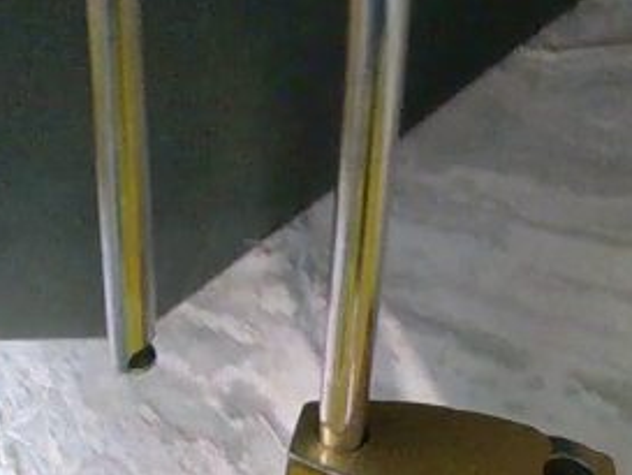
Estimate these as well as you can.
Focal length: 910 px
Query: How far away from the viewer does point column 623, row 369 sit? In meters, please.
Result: About 0.093 m
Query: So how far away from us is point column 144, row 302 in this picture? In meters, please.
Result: About 0.083 m
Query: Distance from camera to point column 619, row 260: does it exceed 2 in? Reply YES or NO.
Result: YES
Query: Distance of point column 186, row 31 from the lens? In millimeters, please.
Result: About 94 mm
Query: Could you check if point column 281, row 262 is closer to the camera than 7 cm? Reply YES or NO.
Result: NO
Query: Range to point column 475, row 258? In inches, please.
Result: About 4.4 in
